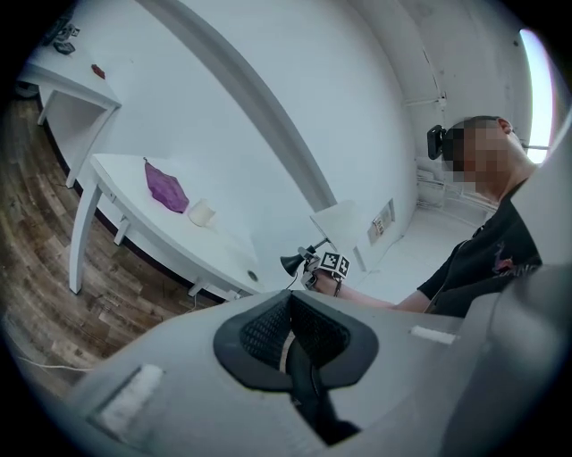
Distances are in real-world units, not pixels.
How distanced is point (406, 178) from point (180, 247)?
233.0 centimetres

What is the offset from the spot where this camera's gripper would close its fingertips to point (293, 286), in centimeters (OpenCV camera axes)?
(6.4, 65.0, 134.7)

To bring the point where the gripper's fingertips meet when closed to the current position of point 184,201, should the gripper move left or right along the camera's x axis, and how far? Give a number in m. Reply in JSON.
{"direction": "left", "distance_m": 0.424}

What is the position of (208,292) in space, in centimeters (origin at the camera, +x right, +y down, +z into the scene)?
(-70.0, 60.8, 103.3)

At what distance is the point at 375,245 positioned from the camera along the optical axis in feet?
5.409

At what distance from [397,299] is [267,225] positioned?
1.844 meters

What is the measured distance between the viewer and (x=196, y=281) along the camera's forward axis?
3.091 ft

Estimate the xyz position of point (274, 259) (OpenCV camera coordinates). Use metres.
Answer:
(-0.113, 0.319, 1.206)

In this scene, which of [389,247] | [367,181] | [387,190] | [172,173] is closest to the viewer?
[172,173]

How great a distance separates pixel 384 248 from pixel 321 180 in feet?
5.350

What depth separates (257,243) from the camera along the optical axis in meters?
1.075

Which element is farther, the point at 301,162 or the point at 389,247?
the point at 389,247

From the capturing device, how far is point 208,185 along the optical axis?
78.0cm

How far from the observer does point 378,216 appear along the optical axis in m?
1.434

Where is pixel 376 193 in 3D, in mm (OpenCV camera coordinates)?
(939, -329, 1253)

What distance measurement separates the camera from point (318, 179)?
100.4 cm

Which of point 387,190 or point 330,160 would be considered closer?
point 330,160

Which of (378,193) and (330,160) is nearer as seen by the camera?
(330,160)

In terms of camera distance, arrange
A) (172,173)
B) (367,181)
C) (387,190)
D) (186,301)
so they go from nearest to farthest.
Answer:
(172,173)
(186,301)
(367,181)
(387,190)

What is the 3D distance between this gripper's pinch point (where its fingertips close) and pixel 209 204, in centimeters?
51.4

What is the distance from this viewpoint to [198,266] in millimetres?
371

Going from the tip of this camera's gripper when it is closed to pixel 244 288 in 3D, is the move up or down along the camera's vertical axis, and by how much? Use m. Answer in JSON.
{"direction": "down", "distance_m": 0.197}

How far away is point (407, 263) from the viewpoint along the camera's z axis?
4.941 ft

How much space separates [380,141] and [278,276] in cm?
168.1

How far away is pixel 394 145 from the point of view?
1.139 metres

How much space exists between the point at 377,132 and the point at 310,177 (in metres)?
0.832

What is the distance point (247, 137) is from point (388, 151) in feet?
4.552
